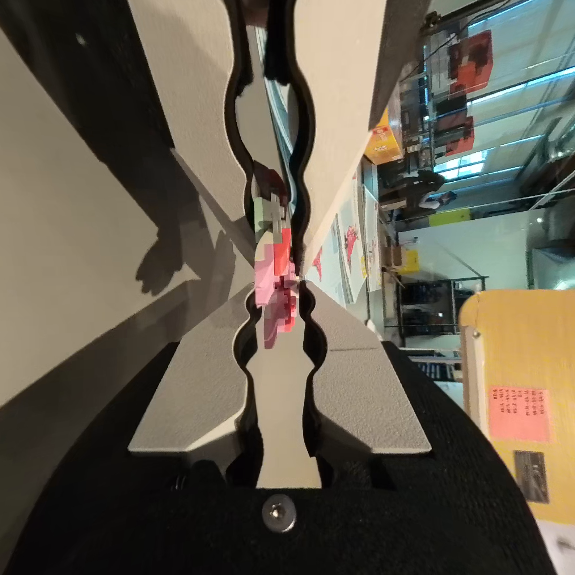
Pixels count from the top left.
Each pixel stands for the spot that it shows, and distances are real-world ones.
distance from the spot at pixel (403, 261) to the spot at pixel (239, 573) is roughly 346.4 centimeters
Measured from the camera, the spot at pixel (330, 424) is 6.7 centimeters away.
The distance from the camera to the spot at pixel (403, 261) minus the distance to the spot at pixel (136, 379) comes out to 317.1 centimeters.
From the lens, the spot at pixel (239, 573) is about 4.0 centimeters away.
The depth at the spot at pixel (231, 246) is 18.8 centimeters.
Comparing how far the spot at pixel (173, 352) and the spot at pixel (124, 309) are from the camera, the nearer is the spot at pixel (173, 352).
